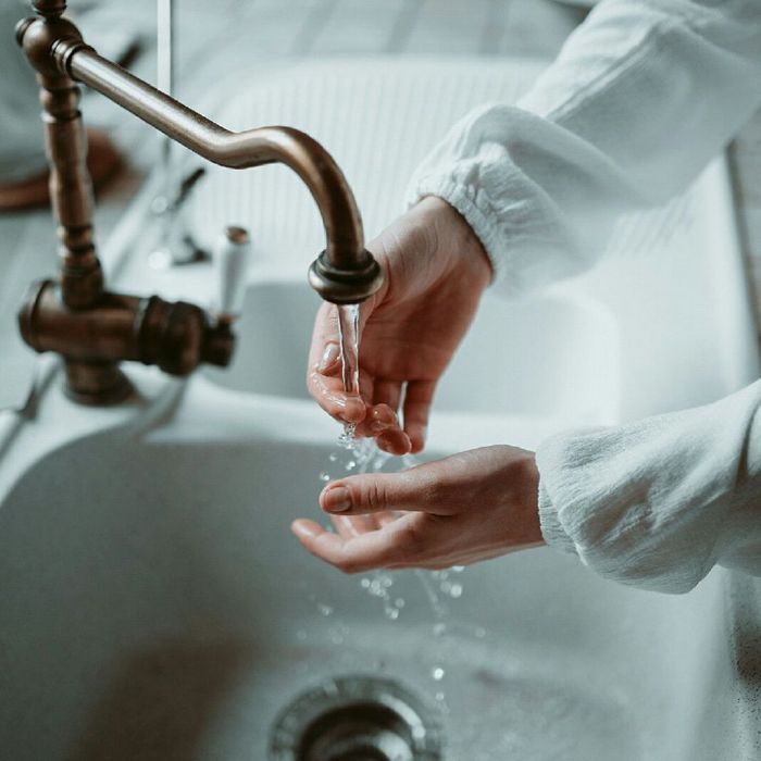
**Question:** Judging by the image, how wide do you think the faucet pipe is? Answer in centimeters.
**Answer:** 2.3 cm

**Question:** What is the maximum extent of the drain strainer? Answer in centimeters.
**Answer:** 11.3 cm

**Question:** need distance the faucet pipe at <247, 153> to the drain strainer at <357, 724>
Answer in centimeters.
**Answer:** 49.0 cm

**Question:** Depth to the drain strainer, please. Answer in centimeters.
**Answer:** 102.9 cm

**Question:** Find the distance between the gathered cuff at <552, 524> and the camera. Answer in centimeters.
**Answer:** 83.2 cm

